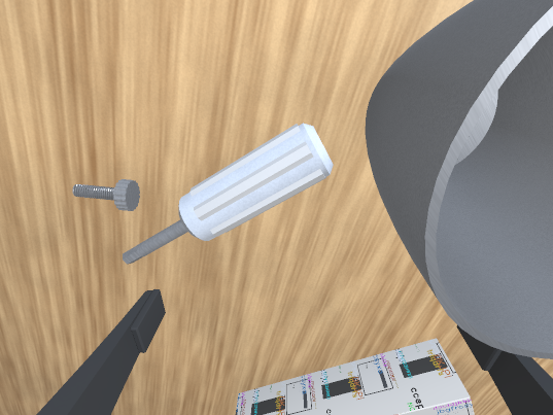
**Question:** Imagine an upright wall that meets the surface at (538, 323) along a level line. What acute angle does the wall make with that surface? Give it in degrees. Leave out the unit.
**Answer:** 1

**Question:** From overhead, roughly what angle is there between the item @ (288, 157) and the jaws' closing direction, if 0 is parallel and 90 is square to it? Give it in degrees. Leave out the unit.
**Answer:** 32

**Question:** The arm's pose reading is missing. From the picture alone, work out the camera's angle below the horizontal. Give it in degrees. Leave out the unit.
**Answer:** 65

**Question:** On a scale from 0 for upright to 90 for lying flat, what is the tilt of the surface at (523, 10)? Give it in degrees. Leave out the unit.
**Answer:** 1

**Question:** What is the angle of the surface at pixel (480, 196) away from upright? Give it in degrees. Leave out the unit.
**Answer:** 12

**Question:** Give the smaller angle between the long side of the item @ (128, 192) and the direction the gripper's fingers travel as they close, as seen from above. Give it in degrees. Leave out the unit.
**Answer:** 4

